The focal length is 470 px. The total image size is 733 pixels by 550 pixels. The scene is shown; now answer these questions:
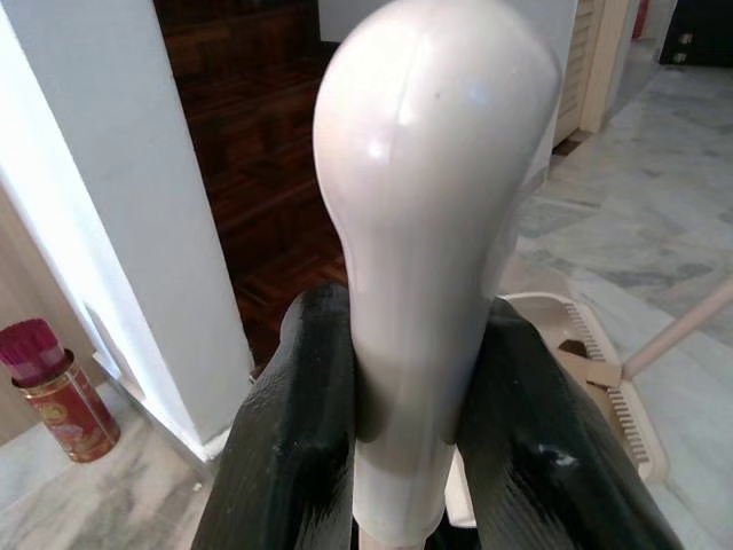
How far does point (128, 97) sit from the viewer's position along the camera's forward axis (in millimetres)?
558

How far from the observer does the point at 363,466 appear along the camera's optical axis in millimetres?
91

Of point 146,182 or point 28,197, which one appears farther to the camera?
point 28,197

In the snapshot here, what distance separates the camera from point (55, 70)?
49.3cm

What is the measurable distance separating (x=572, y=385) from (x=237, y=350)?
84.1 cm

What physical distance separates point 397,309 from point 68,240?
2.752ft

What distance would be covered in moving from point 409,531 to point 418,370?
0.06 meters

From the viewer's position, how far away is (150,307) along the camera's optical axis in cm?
68.1

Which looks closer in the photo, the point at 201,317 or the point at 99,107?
the point at 99,107

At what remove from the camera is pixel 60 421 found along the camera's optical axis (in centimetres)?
91.0

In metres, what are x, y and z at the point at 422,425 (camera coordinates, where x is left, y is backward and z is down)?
(-0.009, -0.077, 0.025)

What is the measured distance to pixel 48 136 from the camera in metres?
0.55

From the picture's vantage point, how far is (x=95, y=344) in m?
1.08

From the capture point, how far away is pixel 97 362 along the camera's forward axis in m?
1.12

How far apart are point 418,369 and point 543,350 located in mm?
18

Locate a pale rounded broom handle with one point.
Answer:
(430, 229)

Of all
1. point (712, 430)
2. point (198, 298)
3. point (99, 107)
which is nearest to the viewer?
point (99, 107)

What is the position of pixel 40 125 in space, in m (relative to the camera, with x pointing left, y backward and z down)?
(0.385, -0.544, -0.174)
